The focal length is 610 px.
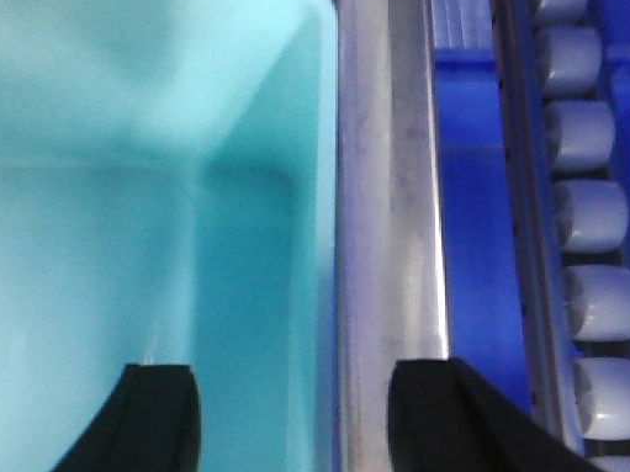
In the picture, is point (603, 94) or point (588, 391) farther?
point (603, 94)

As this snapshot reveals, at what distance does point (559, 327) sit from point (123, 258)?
16.9 cm

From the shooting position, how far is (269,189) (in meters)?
0.246

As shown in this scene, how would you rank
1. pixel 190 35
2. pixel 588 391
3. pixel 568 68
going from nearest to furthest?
pixel 190 35
pixel 588 391
pixel 568 68

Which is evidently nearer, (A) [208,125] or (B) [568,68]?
(A) [208,125]

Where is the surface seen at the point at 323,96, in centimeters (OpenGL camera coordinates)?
(0.3, 4.1, -18.1)

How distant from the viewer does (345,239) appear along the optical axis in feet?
0.707

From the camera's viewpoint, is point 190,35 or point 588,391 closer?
point 190,35

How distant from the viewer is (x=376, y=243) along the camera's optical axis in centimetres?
21.4

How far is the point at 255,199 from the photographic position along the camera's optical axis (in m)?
0.245

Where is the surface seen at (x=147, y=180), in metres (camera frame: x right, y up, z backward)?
(-0.067, 0.022, -0.244)

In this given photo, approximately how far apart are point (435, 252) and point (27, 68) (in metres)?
0.153

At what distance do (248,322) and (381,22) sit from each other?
124 mm

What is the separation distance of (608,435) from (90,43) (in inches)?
8.86

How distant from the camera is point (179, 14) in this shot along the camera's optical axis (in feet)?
0.620

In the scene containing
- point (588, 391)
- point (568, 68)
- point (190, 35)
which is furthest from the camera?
point (568, 68)

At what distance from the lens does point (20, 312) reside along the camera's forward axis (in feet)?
0.749

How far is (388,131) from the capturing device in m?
0.224

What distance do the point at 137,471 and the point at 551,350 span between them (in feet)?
0.637

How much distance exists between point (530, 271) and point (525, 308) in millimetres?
17

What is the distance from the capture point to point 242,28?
7.62 inches

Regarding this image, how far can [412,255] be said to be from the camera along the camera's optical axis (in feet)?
0.699

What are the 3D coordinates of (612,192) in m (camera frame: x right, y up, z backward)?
(0.115, 0.017, -0.245)
